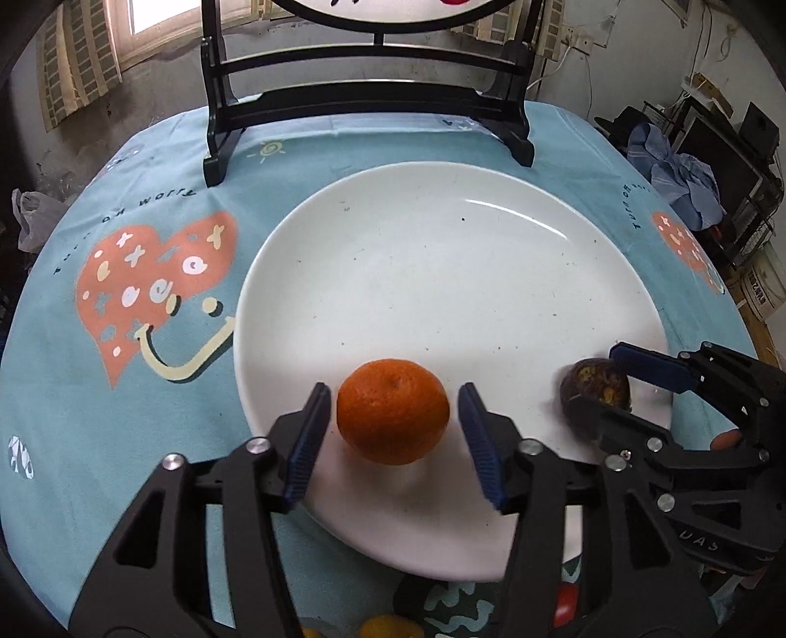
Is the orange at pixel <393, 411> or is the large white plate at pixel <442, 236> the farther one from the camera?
large white plate

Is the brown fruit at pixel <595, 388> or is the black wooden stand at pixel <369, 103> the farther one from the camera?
black wooden stand

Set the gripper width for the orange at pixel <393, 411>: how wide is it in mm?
42

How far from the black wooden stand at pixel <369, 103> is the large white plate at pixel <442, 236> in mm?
198

